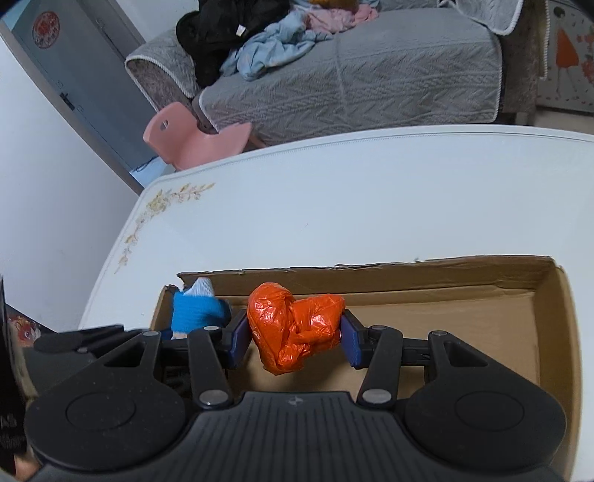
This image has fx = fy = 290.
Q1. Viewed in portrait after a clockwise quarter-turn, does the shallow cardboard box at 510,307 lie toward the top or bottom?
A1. Bottom.

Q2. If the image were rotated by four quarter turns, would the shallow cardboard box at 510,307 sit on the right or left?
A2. Right.

